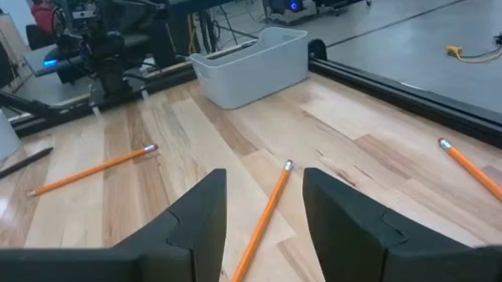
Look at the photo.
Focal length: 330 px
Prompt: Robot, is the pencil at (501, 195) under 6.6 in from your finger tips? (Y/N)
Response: N.

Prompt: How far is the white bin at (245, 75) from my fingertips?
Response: I estimate 0.436 m.

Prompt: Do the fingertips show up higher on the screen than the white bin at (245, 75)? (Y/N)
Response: N.

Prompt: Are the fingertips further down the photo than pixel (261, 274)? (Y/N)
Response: N.

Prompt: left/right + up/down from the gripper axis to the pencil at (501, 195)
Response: To line the gripper up with the pencil at (501, 195) in its own frame, it should move 0.214 m to the right and 0.097 m down.

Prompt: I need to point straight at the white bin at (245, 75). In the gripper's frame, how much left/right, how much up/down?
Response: You'd move 0.006 m to the right and 0.060 m down.

